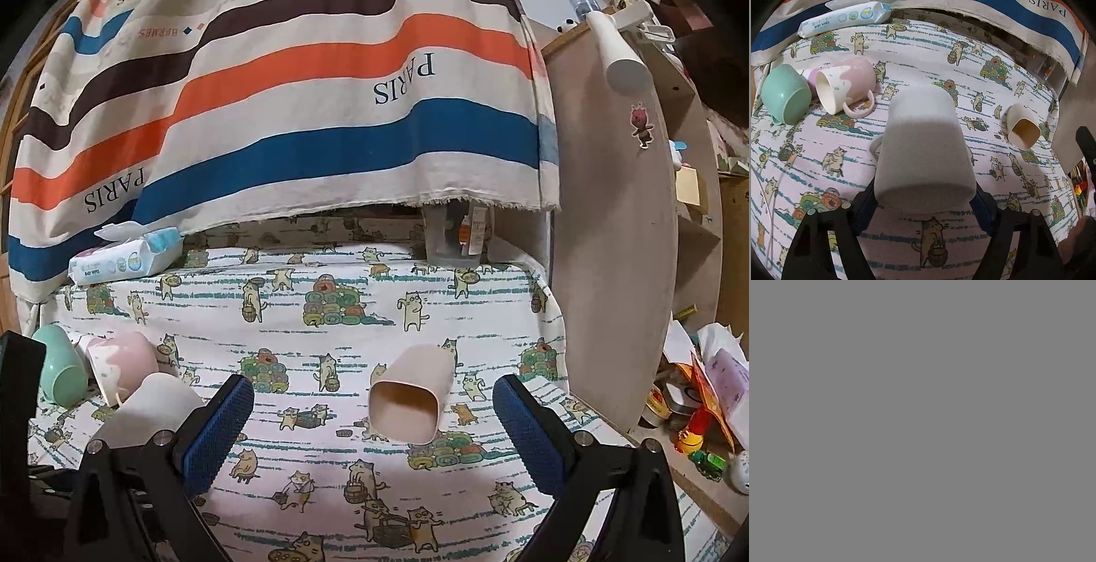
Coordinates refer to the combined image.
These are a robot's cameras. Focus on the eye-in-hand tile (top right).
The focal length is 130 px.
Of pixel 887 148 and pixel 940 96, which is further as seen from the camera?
pixel 940 96

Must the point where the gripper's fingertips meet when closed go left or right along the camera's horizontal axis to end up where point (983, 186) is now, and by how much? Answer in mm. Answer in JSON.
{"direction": "right", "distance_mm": 81}

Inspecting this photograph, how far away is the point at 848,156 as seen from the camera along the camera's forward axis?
146mm

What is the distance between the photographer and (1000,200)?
0.469 feet

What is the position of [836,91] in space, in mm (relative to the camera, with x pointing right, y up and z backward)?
(-122, 74, -148)

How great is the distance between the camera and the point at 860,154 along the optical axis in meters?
0.153

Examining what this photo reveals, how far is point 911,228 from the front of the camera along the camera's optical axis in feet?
0.352

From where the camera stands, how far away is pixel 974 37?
0.258 meters

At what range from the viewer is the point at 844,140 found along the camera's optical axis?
0.528 feet

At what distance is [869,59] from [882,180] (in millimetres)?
256

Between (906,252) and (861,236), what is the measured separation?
0.141ft

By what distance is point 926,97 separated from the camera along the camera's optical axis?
0.391 feet

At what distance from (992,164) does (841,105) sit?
0.253 metres

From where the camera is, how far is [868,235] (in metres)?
0.093

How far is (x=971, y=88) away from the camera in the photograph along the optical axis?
27.5cm

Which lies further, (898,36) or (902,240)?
(898,36)

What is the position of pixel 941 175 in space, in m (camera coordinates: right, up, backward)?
(0.012, -0.019, -0.076)

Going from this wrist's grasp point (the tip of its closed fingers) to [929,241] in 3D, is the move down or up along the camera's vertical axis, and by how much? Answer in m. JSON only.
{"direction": "down", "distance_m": 0.057}

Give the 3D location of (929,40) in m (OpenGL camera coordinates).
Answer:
(0.013, 0.196, -0.196)

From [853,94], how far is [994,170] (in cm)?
25.0

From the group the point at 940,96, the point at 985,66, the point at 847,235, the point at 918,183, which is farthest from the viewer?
the point at 985,66

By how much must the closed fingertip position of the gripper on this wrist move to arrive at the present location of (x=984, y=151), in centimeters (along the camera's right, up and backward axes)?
(10.3, 2.2, -7.3)

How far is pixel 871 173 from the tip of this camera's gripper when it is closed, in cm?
5.8

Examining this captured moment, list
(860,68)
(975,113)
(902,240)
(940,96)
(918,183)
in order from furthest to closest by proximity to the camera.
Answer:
(975,113) → (860,68) → (940,96) → (902,240) → (918,183)

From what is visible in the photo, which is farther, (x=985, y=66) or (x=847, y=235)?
(x=985, y=66)

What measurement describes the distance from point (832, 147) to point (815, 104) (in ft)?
0.475

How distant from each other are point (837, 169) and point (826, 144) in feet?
0.155
